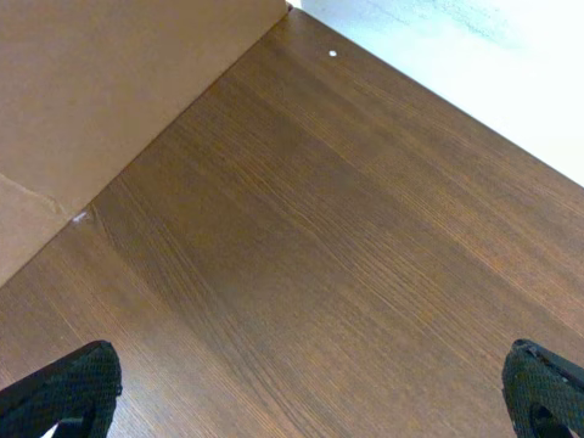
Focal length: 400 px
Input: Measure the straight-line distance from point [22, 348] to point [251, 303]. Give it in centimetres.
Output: That's roughly 28.5 centimetres.
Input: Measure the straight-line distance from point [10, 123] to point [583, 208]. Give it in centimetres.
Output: That's roughly 62.5 centimetres.
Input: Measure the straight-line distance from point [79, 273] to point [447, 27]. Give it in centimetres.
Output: That's roughly 52.5 centimetres.
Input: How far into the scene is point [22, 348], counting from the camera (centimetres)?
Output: 49.3 centimetres from the camera.
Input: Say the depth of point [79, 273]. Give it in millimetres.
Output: Its depth is about 514 millimetres.
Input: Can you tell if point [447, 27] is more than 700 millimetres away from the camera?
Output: nope
